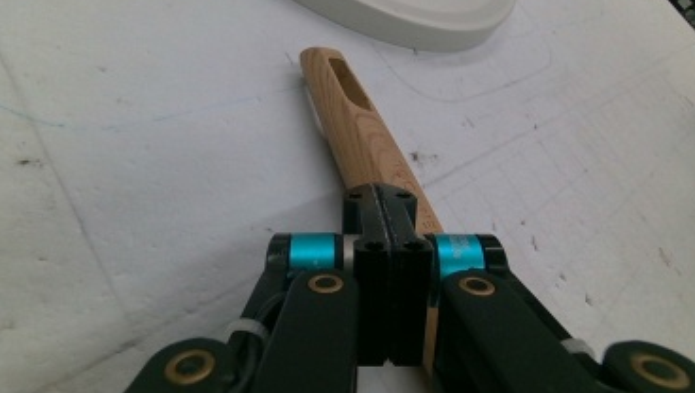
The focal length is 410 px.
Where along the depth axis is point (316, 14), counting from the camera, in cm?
The camera is 16.4cm from point (316, 14).
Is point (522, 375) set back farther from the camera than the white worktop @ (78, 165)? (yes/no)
no
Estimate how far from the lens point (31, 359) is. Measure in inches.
Maybe 3.0in.
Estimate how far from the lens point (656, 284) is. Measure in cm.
It's 19.2cm away.
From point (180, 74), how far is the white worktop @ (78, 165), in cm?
Straight line: 4.1cm.
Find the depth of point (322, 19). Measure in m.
It's 0.164m away.
